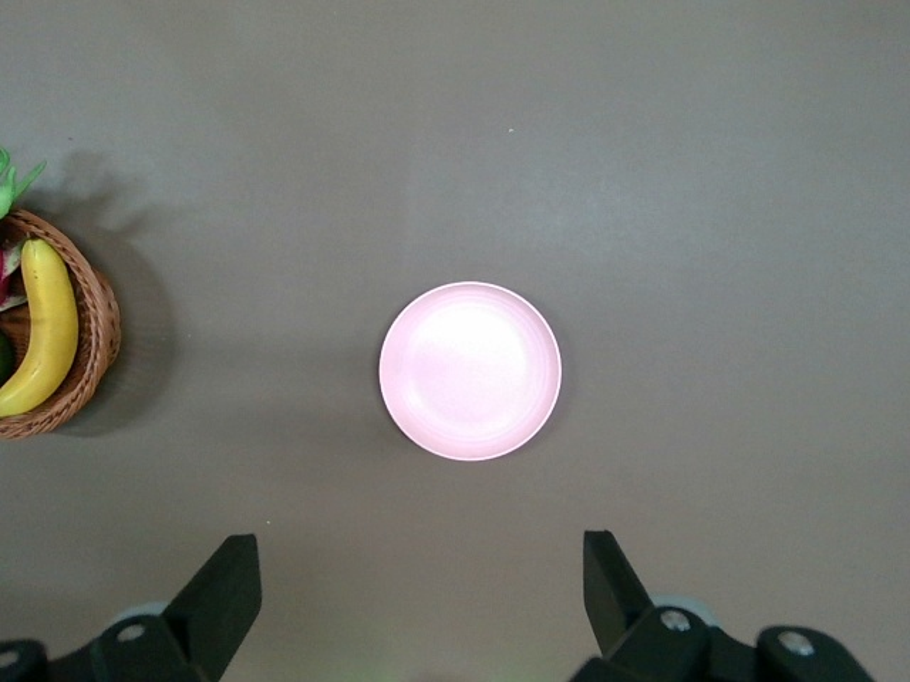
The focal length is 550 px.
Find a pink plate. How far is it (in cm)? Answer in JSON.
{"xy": [472, 371], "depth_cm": 61.2}
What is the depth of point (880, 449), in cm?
61.3
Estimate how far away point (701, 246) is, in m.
0.59
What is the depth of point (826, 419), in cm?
61.1
